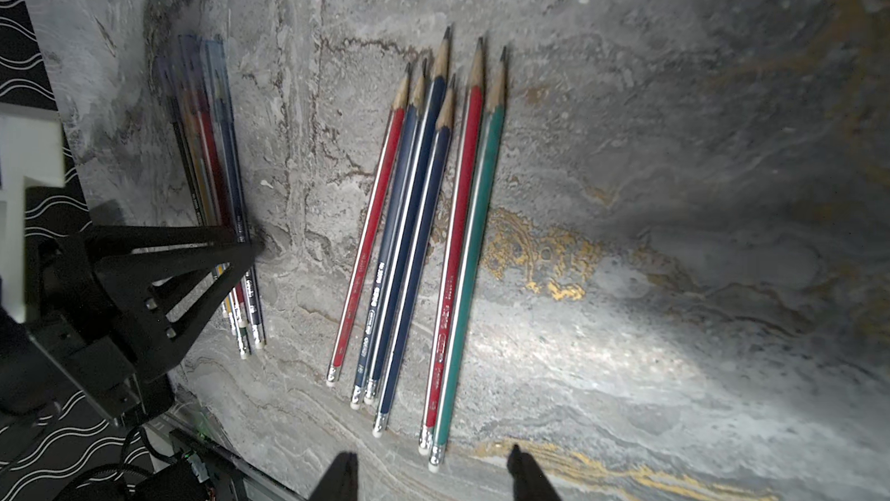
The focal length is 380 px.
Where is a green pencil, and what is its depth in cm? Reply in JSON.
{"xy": [495, 103], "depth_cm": 13.8}
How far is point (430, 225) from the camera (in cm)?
16.9
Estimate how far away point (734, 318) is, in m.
0.11
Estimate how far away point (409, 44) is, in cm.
15.7
